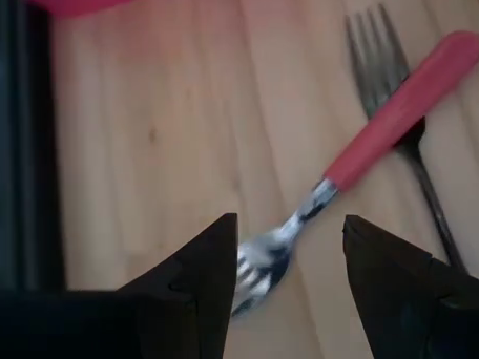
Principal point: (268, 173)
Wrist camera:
- Determine the 3D coordinates of the red handle in the camera frame, defined as x right, y down, z forward, and express them in cm.
= (7.7, -4.3, 15.6)
